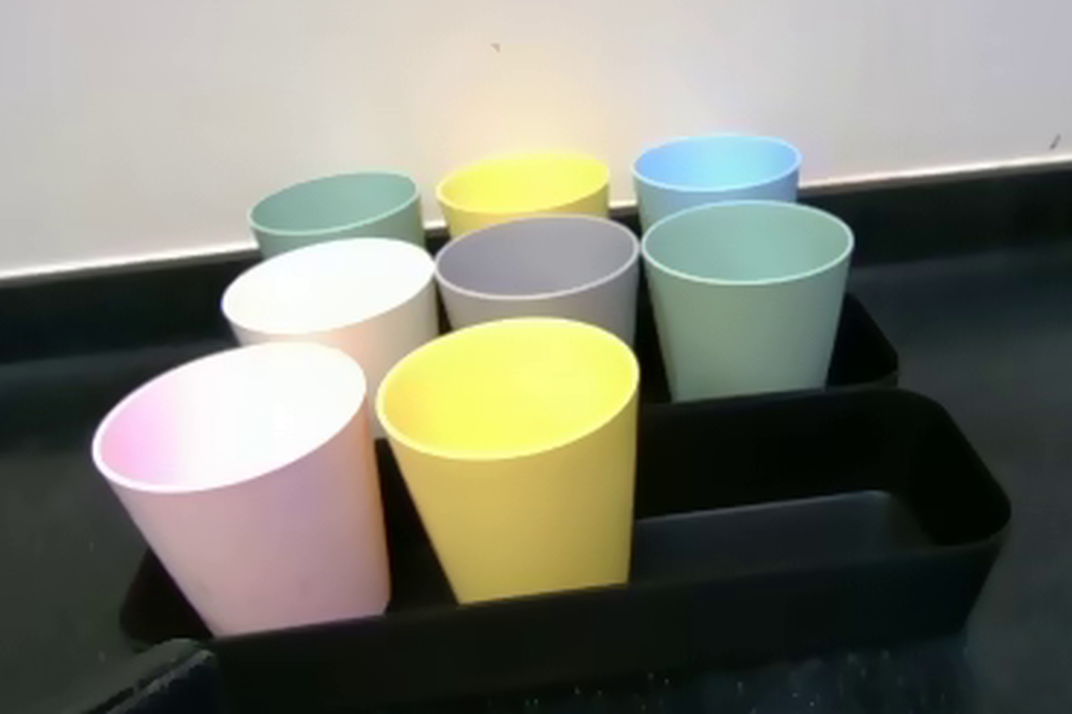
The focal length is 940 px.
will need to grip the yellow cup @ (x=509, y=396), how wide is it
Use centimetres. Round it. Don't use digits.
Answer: seven centimetres
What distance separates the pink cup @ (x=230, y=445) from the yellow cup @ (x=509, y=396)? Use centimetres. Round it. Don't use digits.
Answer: nine centimetres
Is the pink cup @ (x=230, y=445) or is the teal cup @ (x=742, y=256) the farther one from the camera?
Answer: the teal cup
